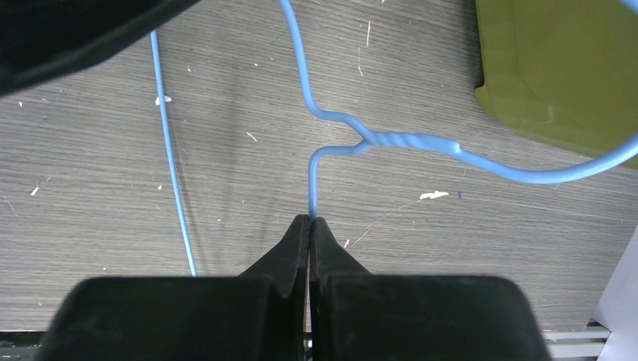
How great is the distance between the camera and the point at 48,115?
0.207 meters

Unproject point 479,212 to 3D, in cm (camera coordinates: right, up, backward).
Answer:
(16.0, -2.7, -31.5)

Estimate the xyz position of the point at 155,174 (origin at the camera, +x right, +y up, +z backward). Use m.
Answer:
(-0.115, 0.008, -0.233)

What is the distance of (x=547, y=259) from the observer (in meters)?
0.357

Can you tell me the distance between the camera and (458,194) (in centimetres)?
30.2

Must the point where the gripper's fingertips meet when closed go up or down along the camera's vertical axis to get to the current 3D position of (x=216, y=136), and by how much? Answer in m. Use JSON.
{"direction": "up", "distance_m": 0.053}

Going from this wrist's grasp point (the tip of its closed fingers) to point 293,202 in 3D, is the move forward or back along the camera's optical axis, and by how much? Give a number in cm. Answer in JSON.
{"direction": "forward", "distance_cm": 11.6}

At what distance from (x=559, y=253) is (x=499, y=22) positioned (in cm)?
28.2

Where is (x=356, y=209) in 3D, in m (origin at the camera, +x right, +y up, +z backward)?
(0.036, -0.021, -0.281)

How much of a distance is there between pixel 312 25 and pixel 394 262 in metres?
0.216

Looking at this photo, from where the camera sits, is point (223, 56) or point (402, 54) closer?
point (223, 56)

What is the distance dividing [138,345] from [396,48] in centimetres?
26.0

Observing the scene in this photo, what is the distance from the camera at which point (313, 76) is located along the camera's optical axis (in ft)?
0.783

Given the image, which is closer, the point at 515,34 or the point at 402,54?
the point at 515,34

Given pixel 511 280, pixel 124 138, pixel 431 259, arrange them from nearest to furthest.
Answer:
pixel 124 138 → pixel 431 259 → pixel 511 280

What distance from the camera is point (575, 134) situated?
7.57 inches

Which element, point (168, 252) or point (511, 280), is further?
point (511, 280)

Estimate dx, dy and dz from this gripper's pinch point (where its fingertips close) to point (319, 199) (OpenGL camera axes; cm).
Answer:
(0.7, 0.6, -12.1)

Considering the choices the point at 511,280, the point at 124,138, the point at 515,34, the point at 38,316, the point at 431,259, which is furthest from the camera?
the point at 511,280

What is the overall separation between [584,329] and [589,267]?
98 millimetres

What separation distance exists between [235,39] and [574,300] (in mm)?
472

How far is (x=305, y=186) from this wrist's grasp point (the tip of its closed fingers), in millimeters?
116

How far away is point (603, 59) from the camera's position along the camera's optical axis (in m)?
0.156

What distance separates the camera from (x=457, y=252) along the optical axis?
32.3 centimetres

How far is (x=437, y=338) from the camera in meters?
0.030

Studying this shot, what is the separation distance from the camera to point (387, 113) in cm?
26.1

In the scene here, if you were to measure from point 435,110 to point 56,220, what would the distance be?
0.980ft
